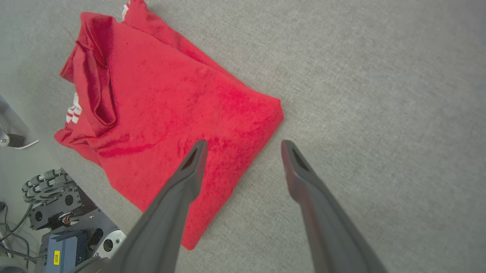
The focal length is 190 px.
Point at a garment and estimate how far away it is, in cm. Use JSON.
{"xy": [171, 106], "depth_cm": 16.8}
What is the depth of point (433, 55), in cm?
16.7
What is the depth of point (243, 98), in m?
0.161
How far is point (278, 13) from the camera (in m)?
0.194
